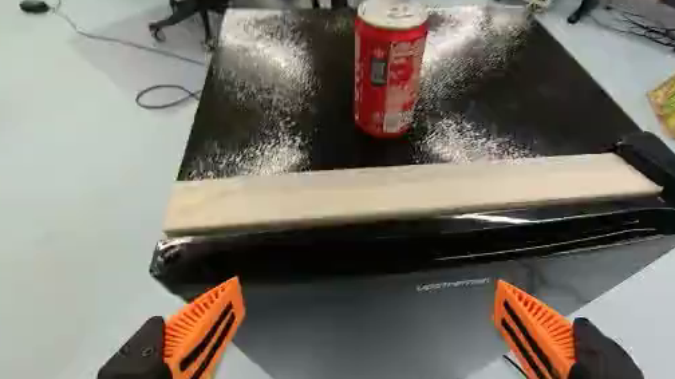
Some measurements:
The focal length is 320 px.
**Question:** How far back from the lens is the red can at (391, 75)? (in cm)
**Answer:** 25.8 centimetres from the camera.

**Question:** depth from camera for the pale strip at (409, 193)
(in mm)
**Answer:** The depth is 276 millimetres.

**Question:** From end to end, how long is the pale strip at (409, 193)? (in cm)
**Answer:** I'd put the pale strip at (409, 193) at 42.8 centimetres.

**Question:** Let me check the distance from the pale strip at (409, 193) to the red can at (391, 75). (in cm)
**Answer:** 9.7 centimetres or so.

